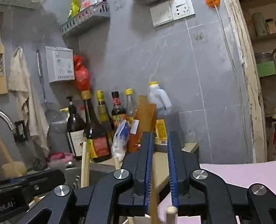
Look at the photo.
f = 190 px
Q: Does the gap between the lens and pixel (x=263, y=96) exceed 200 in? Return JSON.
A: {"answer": false}
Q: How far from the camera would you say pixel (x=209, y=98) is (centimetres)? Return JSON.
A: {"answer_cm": 64.0}
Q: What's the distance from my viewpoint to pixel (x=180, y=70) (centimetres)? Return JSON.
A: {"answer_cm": 67.8}
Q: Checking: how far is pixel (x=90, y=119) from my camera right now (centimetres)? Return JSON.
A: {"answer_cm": 70.8}
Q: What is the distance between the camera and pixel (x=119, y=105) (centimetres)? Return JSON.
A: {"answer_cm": 81.1}
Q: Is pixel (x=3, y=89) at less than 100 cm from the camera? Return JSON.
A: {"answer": true}
